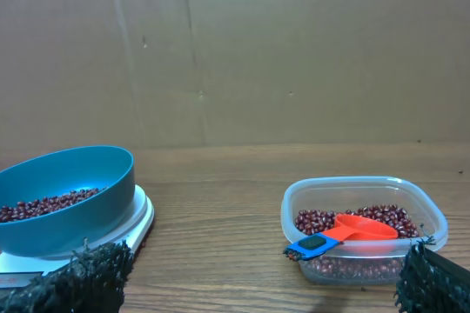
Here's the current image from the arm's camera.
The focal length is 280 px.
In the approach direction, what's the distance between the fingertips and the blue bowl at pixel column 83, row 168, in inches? The blue bowl at pixel column 83, row 168: 11.0 in.
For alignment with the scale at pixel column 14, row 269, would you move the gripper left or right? My answer: left.
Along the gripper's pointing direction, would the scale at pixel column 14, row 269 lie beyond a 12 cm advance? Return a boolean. True
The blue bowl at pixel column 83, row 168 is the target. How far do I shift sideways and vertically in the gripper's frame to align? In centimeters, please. It's 26.3 cm left and 11.0 cm down in the gripper's frame.
